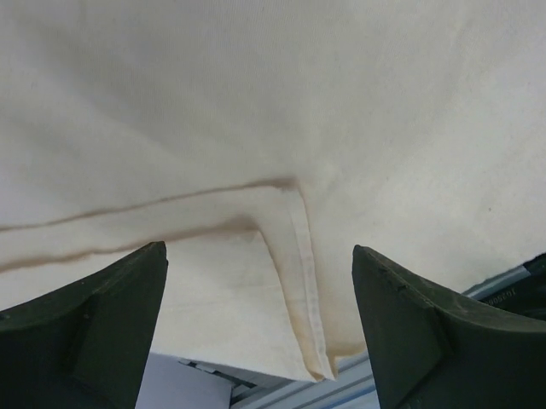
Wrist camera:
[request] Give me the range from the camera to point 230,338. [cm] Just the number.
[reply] 27.1
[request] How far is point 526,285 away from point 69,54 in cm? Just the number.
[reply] 28.7
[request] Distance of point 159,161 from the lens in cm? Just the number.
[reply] 18.5
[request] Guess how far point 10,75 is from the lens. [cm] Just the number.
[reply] 15.7
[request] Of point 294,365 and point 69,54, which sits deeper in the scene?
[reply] point 294,365
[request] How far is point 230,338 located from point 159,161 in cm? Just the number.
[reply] 15.1
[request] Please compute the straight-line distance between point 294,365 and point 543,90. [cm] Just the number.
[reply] 22.4
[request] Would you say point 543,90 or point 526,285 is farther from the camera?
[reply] point 526,285
